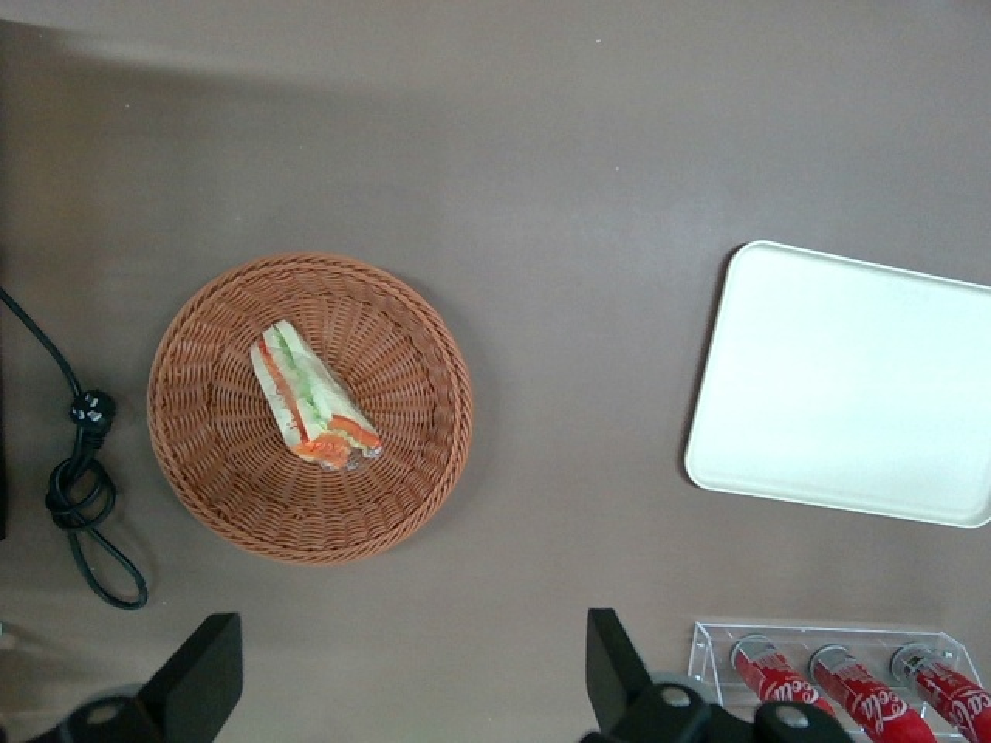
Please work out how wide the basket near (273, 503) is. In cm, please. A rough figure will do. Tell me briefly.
The physical width of the basket near (273, 503) comes out to 29 cm.
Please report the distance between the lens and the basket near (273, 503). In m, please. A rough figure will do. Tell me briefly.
The basket near (273, 503) lies at roughly 0.59 m from the camera.
